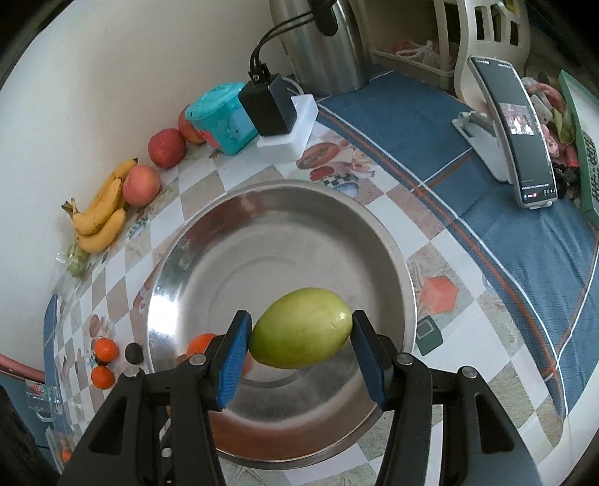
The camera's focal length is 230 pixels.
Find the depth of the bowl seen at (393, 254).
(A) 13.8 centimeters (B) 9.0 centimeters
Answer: A
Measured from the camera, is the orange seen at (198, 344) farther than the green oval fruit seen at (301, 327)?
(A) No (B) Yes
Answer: B
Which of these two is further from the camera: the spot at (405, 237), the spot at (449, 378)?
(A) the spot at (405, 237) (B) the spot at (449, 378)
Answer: A
